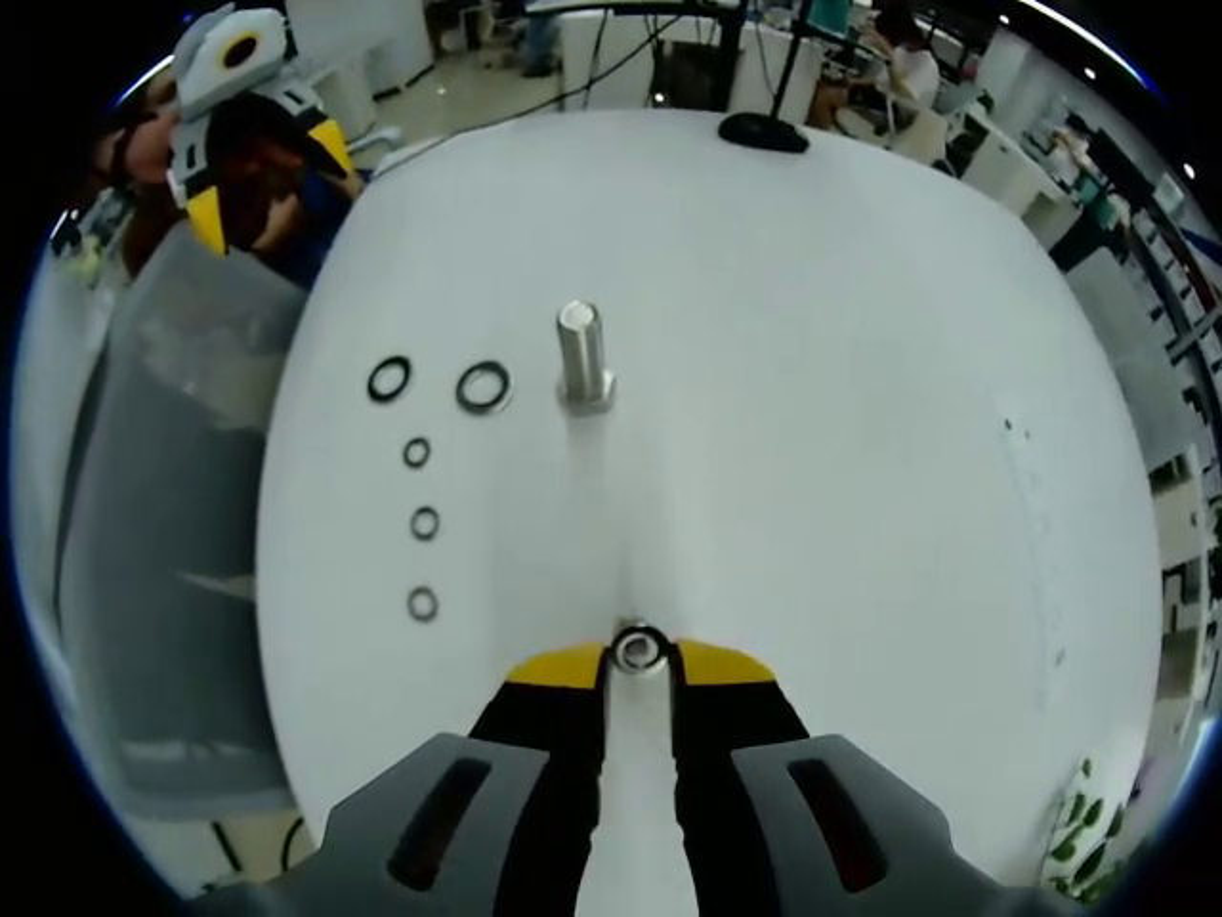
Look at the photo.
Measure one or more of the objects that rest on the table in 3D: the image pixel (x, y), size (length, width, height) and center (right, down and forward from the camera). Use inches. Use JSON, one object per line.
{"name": "silver metal bolt", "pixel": [587, 386], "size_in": [1.2, 0.8, 2.6], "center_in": [-0.6, -1.8, 7.6]}

